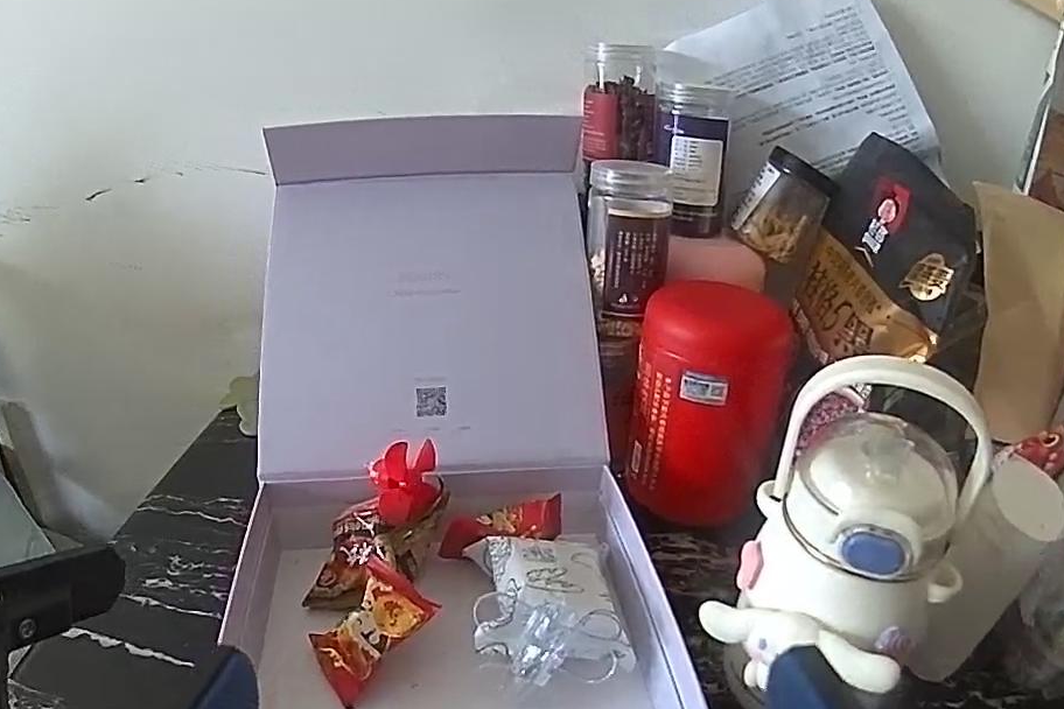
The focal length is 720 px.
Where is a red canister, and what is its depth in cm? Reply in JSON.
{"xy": [714, 344], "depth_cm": 42.6}
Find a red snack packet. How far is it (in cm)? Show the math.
Location: (532, 518)
Edge pixels: (441, 541), (560, 515)
Size in pixels = √((560 - 441)² + (541 - 515)²) = 122 px
Real size ≈ 7.5 cm
Distance = focal length × real size / size in pixels = 720 × 7.5 / 122 = 44.3 cm
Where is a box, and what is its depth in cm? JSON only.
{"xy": [429, 269], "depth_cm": 47.9}
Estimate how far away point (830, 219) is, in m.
0.489
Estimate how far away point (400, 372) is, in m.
0.458
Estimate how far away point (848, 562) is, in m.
0.268
